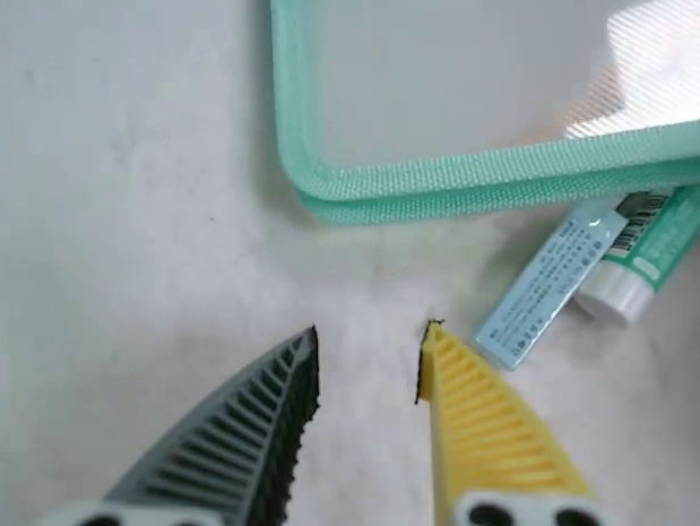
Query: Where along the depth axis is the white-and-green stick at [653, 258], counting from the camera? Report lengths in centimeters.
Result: about 14.8 centimeters
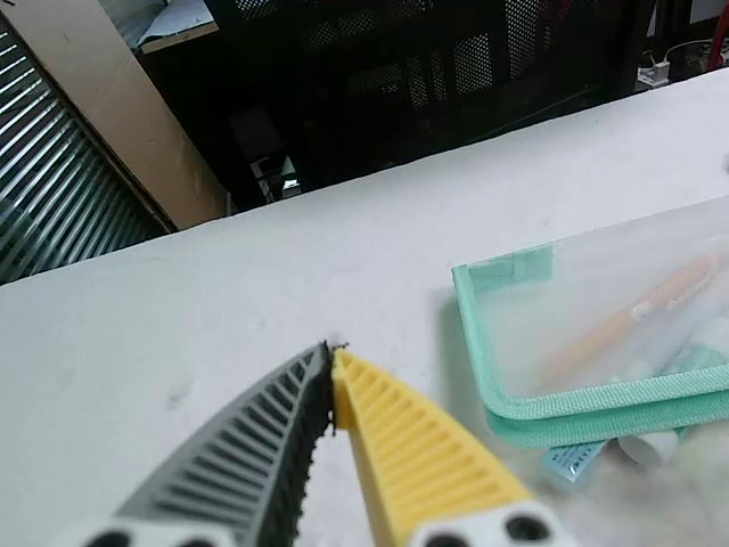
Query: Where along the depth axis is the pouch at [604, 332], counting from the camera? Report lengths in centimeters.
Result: about 27.3 centimeters
